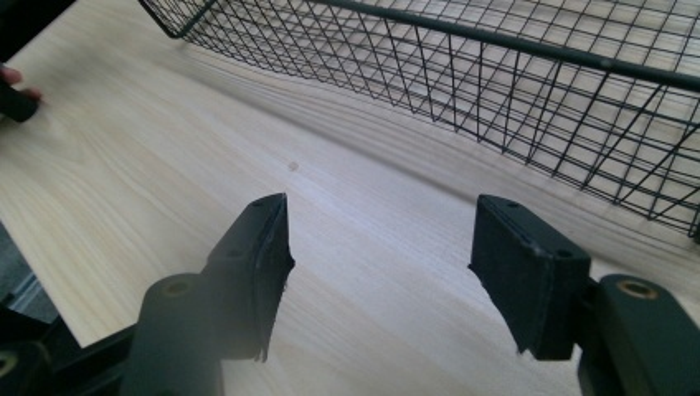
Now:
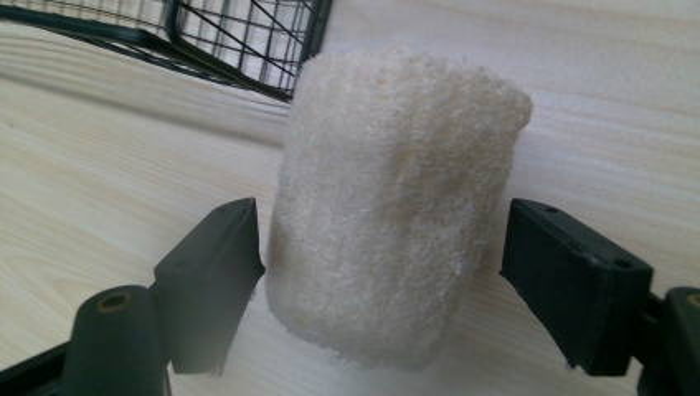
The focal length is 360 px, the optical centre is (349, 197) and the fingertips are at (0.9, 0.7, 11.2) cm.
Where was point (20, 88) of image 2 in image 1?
[317, 140]
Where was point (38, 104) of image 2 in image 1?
[332, 158]
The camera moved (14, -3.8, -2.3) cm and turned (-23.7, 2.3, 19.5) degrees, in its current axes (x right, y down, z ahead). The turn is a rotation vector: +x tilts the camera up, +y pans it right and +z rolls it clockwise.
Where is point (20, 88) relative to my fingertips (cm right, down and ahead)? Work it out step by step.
Same point in image 1: (317, 140)
Lens distortion: small
Corrected for the turn = (317, 140) rotated by (23.7, -2.3, -19.5) degrees = (248, -11)
Shift in x = 248 − 20 = 228 px
Pixels from centre = 248 − 349 = -101 px
Depth = (focal length × move right − pixels from centre × move ahead) ÷ shift = (360 × 14 − (-101) × (-2.3)) ÷ 228 = (5040 − 232.3) ÷ 228 = 4807.7 ÷ 228 = 21.1 cm
Right of the camera ≈ -19.4 cm
Down from the camera ≈ -6.5 cm
From the fingertips = (right, down, depth) − fingertips = (-19.4, -6.5, 21.1) − (0.9, 0.7, 11.2) = (-20.3, -7.2, 9.9) cm
If I closed now, would that point be between the fingertips? no
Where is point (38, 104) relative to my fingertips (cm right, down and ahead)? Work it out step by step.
Same point in image 1: (332, 158)
Lens distortion: small
Corrected for the turn = (332, 158) rotated by (23.7, -2.3, -19.5) degrees = (272, 5)
Shift in x = 272 − 38 = 234 px
Pixels from centre = 272 − 349 = -77 px
Depth = (focal length × move right − pixels from centre × move ahead) ÷ shift = (360 × 14 − (-77) × (-2.3)) ÷ 234 = (5040 − 177.1) ÷ 234 = 4862.9 ÷ 234 = 20.8 cm
Right of the camera = (x − centre x) × depth ÷ focal length = (38 − 349) × 20.8 ÷ 360 = -18.0 cm
Down from the camera = (y − centre y) × depth ÷ focal length = (104 − 197) × 20.8 ÷ 360 = -5.4 cm
From the fingertips = (right, down, depth) − fingertips = (-18.0, -5.4, 20.8) − (0.9, 0.7, 11.2) = (-18.9, -6.1, 9.6) cm
If I closed now, would that point be between the fingertips? no
